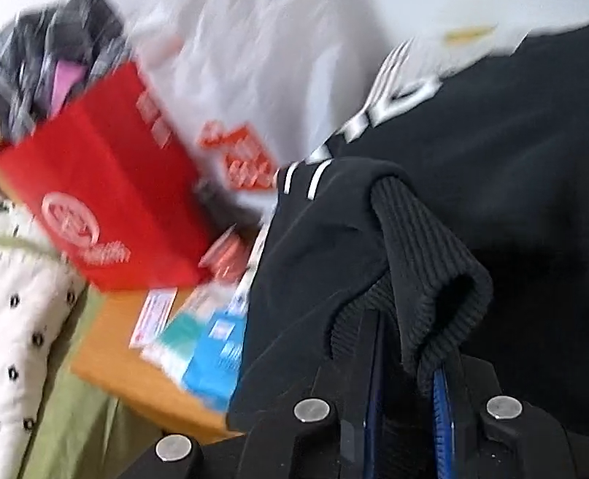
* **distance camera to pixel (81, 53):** 46.1 centimeters
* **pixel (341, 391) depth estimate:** 8.3 centimeters
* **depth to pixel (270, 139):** 45.6 centimeters
